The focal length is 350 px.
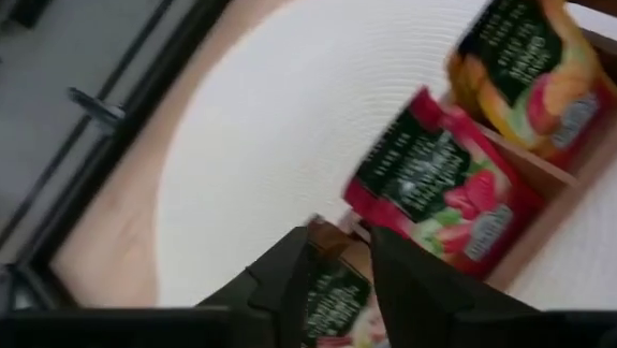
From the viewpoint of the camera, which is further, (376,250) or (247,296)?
(376,250)

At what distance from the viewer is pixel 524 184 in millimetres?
169

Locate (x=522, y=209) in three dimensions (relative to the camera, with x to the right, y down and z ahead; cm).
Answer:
(10.3, 1.7, 16.5)

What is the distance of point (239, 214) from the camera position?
26.0 centimetres

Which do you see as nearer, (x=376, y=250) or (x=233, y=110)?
(x=376, y=250)

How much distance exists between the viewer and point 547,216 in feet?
0.522

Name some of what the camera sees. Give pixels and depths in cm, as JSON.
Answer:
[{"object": "sachet", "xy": [334, 307], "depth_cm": 15.3}]

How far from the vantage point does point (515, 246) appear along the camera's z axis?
16.2cm

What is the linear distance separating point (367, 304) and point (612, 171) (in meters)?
0.156

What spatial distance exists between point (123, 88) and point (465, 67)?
0.970 feet

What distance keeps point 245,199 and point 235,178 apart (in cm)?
1.9

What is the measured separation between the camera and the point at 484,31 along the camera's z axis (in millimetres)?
163

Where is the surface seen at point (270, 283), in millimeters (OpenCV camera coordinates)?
(-7, 22, 68)

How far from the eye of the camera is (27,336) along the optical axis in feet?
0.112

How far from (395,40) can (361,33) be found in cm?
2.8

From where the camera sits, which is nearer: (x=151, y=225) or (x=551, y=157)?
(x=551, y=157)

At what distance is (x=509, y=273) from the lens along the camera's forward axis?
0.515ft

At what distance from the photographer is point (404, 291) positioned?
3.03 inches
